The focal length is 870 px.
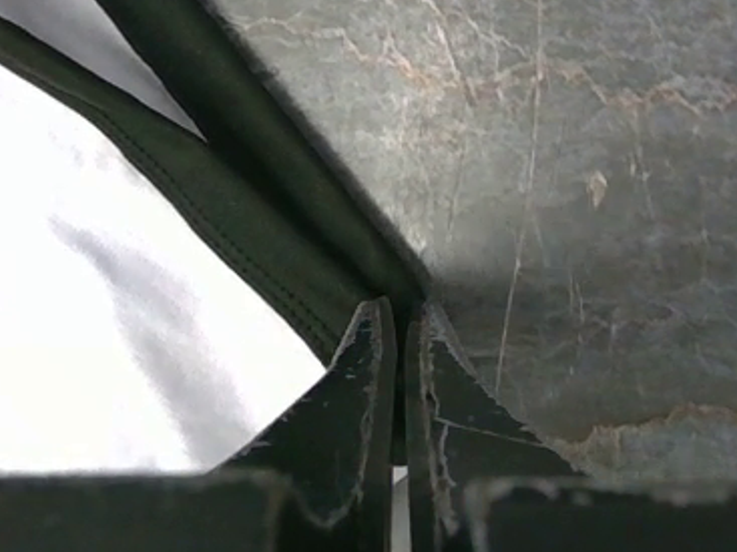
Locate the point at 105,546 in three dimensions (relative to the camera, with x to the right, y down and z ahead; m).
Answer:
(-0.010, 0.010, 0.034)

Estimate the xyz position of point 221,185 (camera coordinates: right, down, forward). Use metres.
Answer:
(-0.027, -0.017, 0.163)

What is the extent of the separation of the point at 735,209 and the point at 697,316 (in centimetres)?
1.8

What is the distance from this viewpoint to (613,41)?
130 mm

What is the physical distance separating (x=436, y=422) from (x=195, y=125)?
9.4cm

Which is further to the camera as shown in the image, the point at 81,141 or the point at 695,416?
the point at 81,141

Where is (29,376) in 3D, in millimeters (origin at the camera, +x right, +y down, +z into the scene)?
(-77, 22, 202)

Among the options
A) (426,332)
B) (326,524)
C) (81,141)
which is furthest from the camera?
(81,141)

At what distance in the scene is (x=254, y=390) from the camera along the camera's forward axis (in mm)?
175

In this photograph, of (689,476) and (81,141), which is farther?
(81,141)

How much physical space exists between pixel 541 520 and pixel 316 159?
128 mm

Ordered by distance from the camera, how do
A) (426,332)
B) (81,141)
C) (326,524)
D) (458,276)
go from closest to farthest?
(326,524) → (426,332) → (458,276) → (81,141)

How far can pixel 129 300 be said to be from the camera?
18.2cm

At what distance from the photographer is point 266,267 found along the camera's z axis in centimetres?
16.3

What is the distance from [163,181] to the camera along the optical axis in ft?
0.55

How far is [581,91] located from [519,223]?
0.02 meters

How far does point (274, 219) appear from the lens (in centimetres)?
16.0

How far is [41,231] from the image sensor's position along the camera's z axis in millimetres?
188

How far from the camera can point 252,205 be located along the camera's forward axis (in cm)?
16.1

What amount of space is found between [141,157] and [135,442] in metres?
0.06

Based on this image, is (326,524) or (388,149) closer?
(326,524)

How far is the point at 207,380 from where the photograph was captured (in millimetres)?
179

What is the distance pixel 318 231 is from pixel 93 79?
2.20 inches
